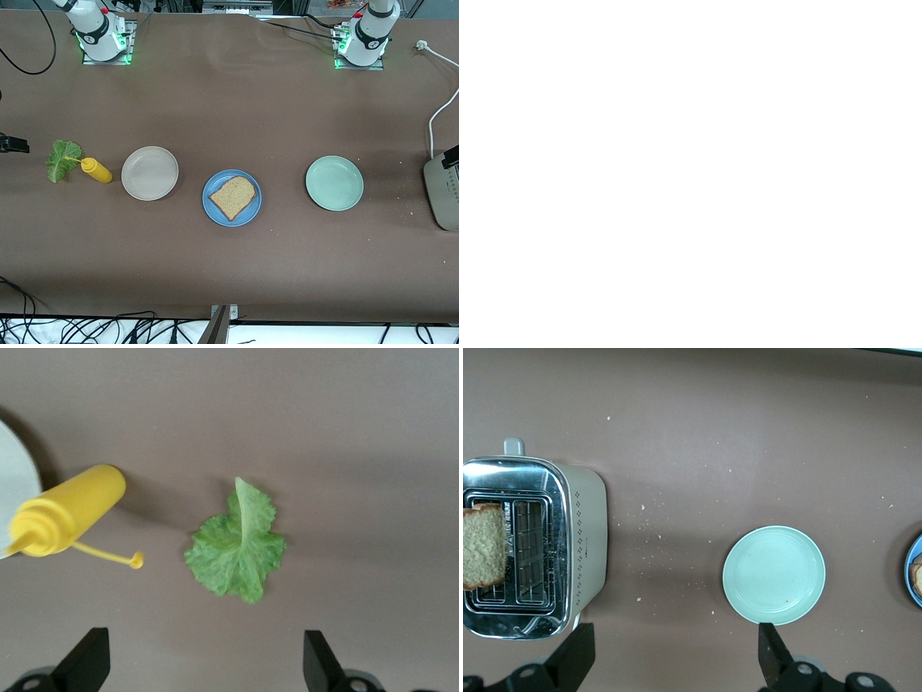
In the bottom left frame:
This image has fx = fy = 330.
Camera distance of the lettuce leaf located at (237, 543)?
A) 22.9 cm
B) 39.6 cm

B) 39.6 cm

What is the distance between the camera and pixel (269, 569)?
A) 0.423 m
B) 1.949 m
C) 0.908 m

A) 0.423 m

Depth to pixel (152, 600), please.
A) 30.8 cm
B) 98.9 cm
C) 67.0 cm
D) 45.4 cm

D) 45.4 cm

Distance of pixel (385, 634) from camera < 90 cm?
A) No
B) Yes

B) Yes

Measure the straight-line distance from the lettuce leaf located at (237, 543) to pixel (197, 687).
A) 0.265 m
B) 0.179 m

A) 0.265 m

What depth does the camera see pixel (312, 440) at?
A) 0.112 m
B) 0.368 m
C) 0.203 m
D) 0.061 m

B) 0.368 m

